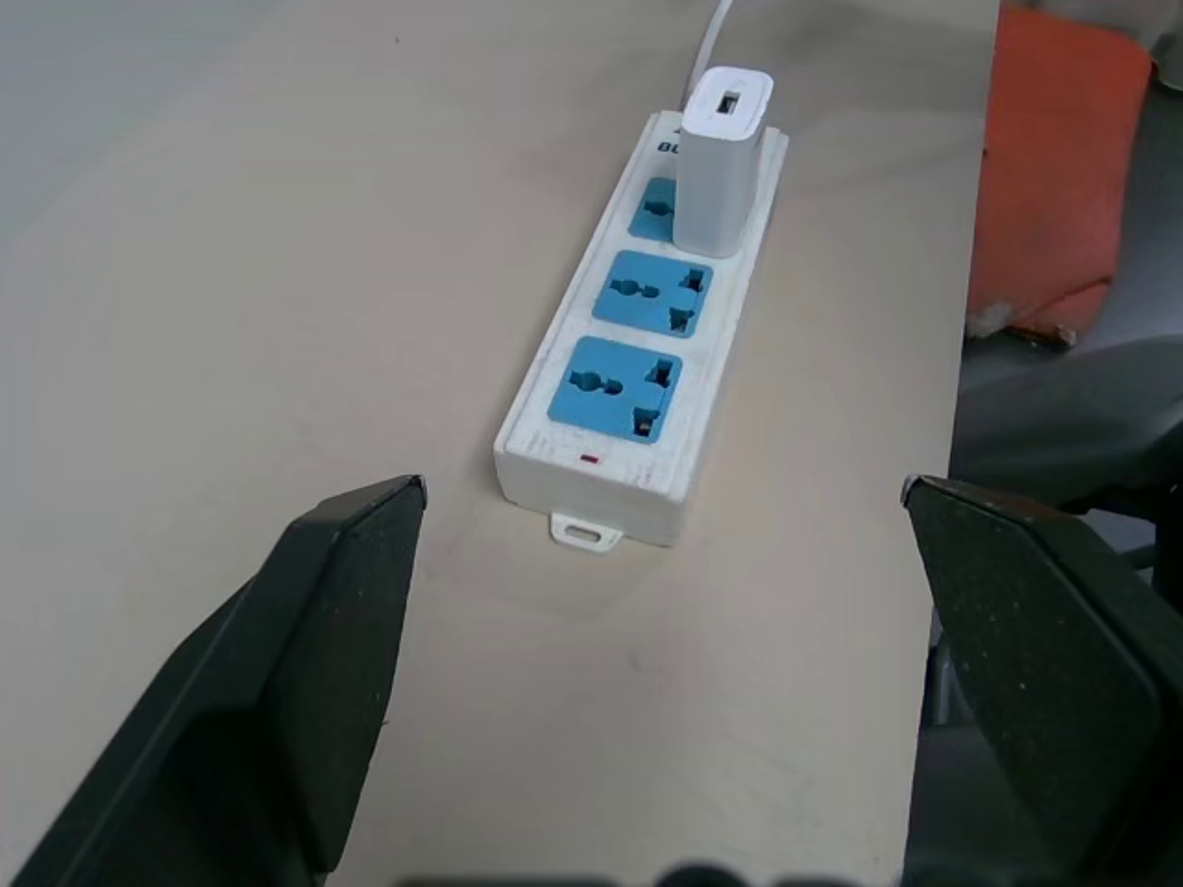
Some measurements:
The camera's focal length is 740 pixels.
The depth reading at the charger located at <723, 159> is 22 cm.
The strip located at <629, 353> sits 22 cm from the camera.
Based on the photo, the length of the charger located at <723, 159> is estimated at 6 cm.
